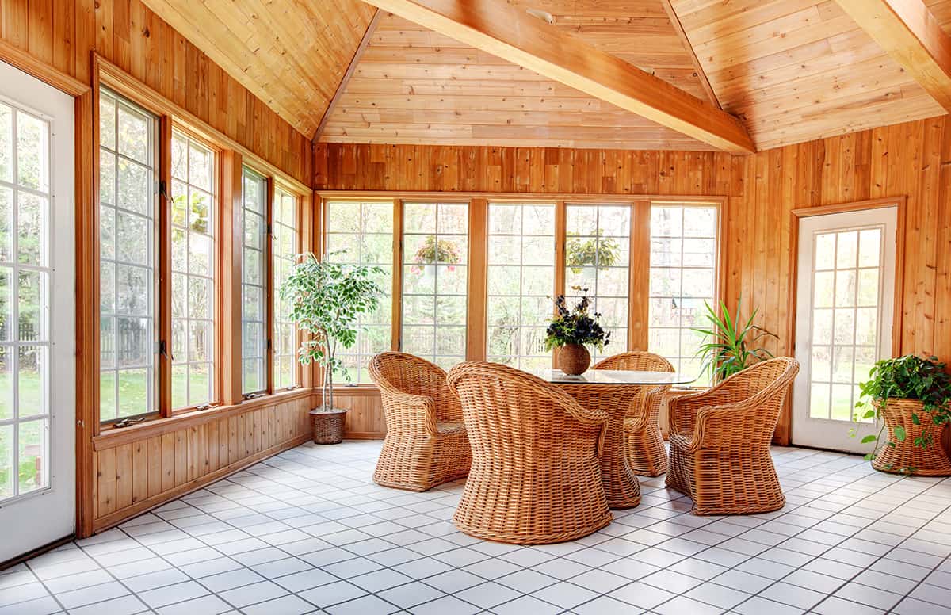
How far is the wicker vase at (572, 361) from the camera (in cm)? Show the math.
Edge pixels: (557, 359), (591, 359)
Real size ≈ 21.0 cm
Size in the image = 591 - 557 = 34 px
Focal length ≈ 670 px
Depth = focal length · real size / size in the image = 670 · 21.0 / 34 = 413.8 cm
